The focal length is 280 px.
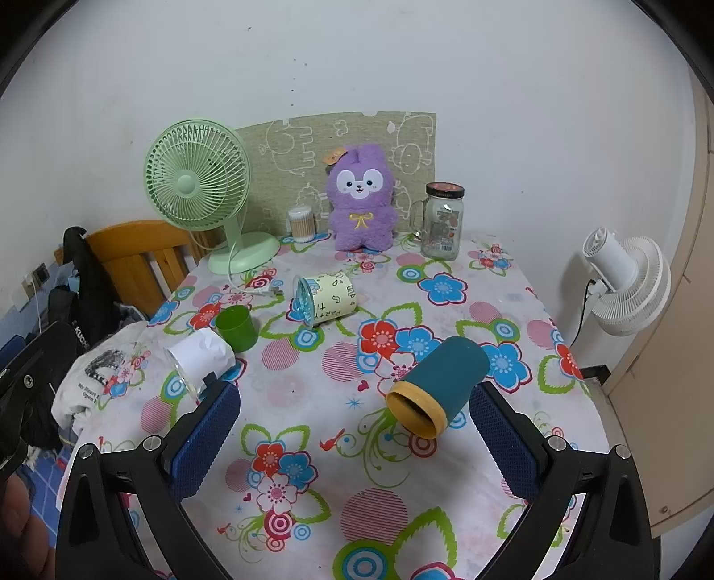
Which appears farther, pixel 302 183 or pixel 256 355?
pixel 302 183

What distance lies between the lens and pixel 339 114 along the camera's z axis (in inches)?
18.79

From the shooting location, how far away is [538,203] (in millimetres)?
546

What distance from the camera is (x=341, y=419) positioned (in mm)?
273

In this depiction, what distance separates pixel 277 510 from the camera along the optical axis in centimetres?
19.3

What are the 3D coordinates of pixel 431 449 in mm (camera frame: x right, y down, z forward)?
(75, 142, 236)

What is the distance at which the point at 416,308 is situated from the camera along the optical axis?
0.406 metres

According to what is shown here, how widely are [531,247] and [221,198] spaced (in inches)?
29.17

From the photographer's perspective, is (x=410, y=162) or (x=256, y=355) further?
(x=410, y=162)

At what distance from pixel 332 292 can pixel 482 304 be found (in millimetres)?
236

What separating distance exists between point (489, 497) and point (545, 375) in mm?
177

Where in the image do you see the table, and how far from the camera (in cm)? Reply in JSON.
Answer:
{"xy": [312, 469], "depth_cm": 22.8}

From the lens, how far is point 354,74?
41.7 centimetres

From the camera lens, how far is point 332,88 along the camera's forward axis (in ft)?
1.441

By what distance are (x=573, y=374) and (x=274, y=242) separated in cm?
61.9

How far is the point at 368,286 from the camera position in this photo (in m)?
0.459

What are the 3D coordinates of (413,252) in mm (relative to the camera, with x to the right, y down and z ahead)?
(120, -106, 544)

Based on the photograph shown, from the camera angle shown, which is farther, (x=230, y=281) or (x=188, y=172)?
(x=230, y=281)
